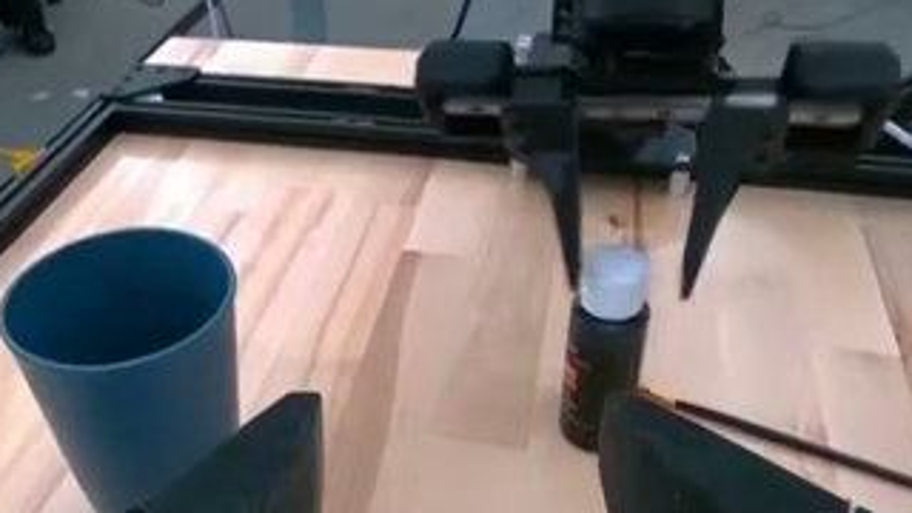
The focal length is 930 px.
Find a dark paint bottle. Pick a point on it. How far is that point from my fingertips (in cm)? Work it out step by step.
Where the fingertips would meet: at (469, 443), depth ≈ 11.0 cm
Dark paint bottle: at (608, 332), depth ≈ 39.2 cm
Ahead = object depth - fingertip depth = 39.2 - 11.0 = 28.2 cm
Right of the fingertips ≈ 8.5 cm
Down from the fingertips ≈ 0.2 cm
Total distance = √(ahead² + right² + down²) = √(28.2² + 8.5² + 0.2²) = 29.5 cm
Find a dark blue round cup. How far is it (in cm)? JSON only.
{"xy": [121, 312], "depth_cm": 37.6}
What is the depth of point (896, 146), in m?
0.606
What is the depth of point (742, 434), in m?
0.438
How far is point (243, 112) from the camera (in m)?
0.695
